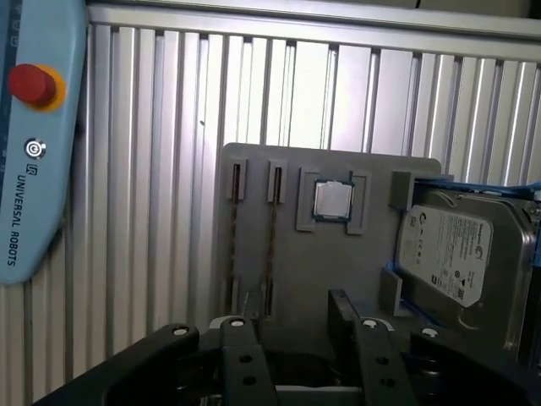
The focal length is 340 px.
(1) Pretend the robot grabs the pale blue pendant and brings it to the drive. Does the gripper carry it left or right in the frame?
1. right
2. left
Solution: 1.
(2) In the photo, does the pale blue pendant lie right or left of the chip?
1. right
2. left
Solution: 2.
(3) Given the pale blue pendant, is the ram left or right of it in the image?
1. right
2. left
Solution: 1.
